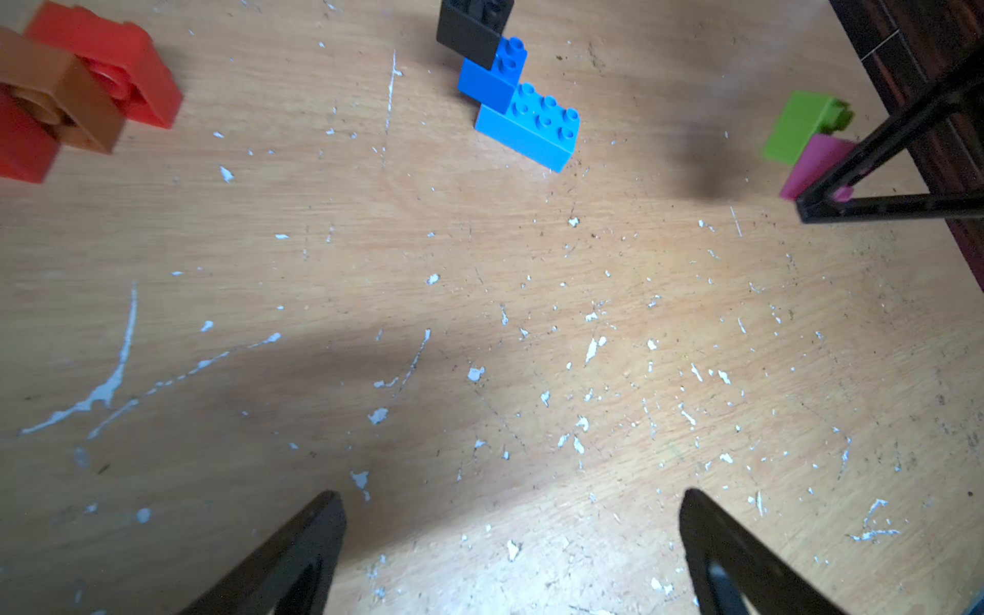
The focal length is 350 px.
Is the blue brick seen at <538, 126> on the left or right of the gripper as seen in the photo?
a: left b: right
b
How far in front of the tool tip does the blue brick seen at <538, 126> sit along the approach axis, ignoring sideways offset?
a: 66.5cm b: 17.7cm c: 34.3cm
b
